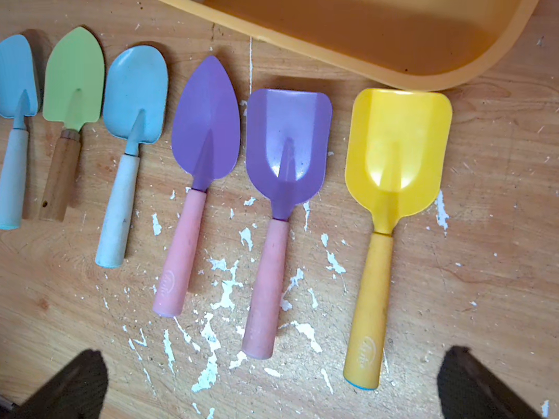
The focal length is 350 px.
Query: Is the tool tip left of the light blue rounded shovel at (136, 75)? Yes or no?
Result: No
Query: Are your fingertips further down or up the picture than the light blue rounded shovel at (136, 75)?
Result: Down
